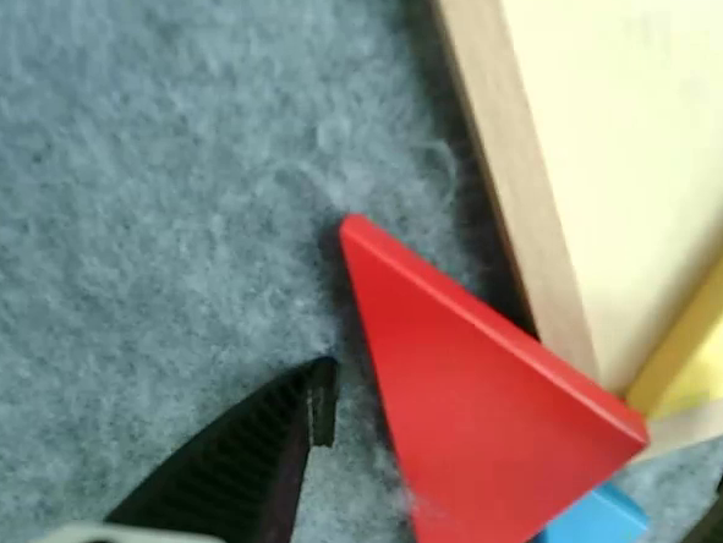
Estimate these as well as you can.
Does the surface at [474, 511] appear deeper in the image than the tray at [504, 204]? yes
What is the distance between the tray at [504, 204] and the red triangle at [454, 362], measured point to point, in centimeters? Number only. 3.0
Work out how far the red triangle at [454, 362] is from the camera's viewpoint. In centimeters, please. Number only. 10.2
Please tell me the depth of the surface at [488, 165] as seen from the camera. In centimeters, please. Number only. 9.4
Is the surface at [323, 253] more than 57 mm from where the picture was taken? yes
